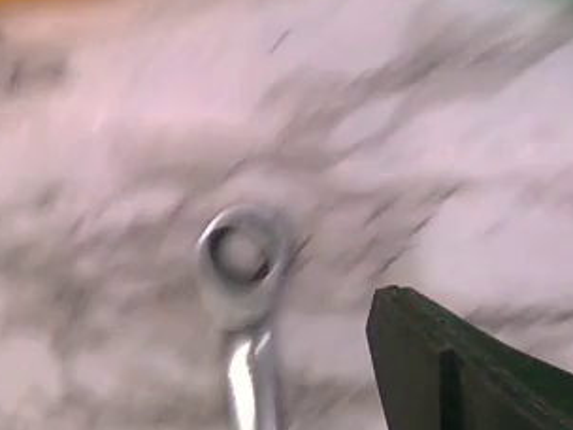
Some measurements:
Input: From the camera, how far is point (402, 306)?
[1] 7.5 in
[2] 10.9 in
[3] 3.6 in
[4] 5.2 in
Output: [4] 5.2 in
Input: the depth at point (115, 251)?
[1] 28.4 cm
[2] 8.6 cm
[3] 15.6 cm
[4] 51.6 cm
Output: [1] 28.4 cm
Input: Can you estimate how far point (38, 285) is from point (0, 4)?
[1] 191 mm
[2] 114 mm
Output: [2] 114 mm
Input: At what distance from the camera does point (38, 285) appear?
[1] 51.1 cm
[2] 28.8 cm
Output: [2] 28.8 cm
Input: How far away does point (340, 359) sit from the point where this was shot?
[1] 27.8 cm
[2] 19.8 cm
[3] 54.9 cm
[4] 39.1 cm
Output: [1] 27.8 cm
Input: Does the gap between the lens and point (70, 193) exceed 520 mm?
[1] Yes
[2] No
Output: [2] No
